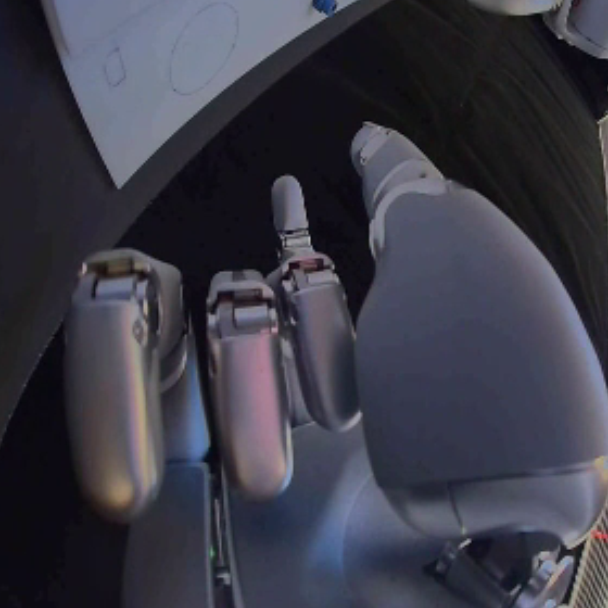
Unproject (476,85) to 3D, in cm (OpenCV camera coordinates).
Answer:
(69.9, -72.2, 92.4)

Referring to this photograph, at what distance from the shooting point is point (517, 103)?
102.4 cm

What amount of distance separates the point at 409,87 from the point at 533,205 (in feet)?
2.269

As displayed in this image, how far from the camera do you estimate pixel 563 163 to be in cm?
109.1

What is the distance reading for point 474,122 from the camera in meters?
0.882

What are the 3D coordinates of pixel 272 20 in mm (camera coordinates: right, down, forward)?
(-38, -197, 212)

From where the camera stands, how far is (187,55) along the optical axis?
16.5cm

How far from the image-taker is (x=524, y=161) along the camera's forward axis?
966mm

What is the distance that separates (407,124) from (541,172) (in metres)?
0.846

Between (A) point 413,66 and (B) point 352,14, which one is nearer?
(B) point 352,14

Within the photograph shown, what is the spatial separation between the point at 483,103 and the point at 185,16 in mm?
1234

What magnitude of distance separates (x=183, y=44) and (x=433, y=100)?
933 mm

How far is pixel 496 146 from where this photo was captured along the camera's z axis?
908mm

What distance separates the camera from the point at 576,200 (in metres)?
1.085

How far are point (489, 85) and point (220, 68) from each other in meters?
1.315

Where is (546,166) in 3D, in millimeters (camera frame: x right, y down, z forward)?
(1166, -511, 1025)

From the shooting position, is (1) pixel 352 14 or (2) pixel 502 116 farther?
(2) pixel 502 116

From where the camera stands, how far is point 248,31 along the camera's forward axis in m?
0.198

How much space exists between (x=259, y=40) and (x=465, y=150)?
892 mm

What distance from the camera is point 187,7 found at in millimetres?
133
